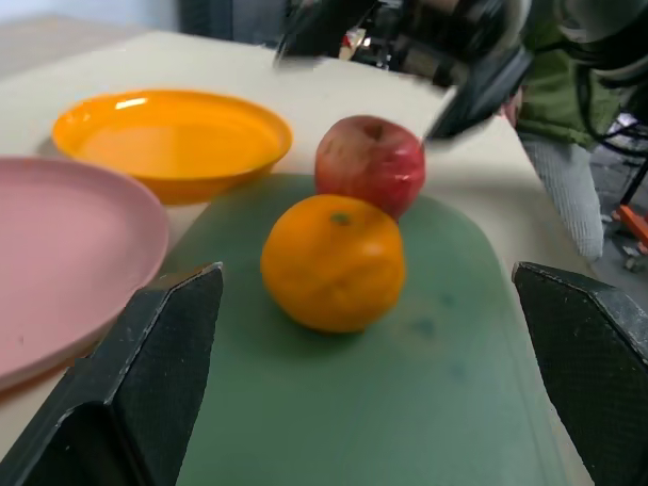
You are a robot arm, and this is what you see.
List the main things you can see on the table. There is a pink plate, an orange-yellow plate, a red apple, an orange citrus fruit and a green mat or board.
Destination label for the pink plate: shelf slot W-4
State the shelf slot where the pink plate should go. The pink plate should go in shelf slot W-4.
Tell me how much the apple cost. I can't tell what the apple cost from a photo.
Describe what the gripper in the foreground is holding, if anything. The gripper in the foreground isn't holding anything; its jaws are open.
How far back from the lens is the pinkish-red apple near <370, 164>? 262 mm
